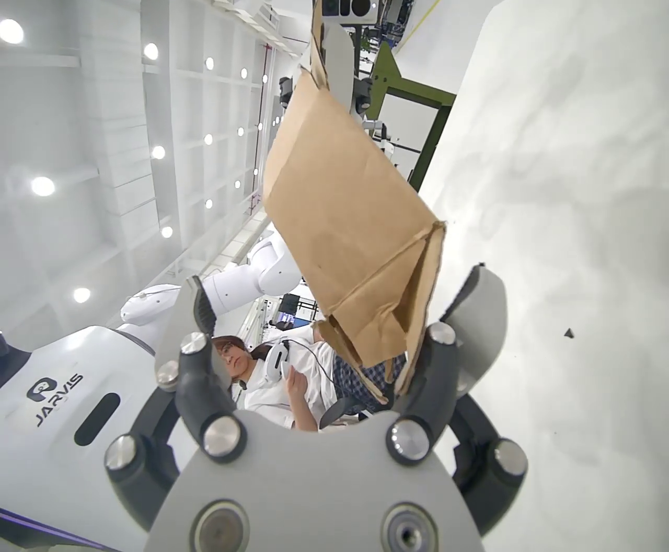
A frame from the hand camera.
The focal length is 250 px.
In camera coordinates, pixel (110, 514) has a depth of 25.2cm.
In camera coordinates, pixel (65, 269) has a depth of 309.7cm.
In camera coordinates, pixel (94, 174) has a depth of 318.9cm.
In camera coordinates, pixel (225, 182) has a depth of 550.0cm.
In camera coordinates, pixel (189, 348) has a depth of 7.9cm.
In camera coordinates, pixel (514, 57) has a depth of 31.0cm.
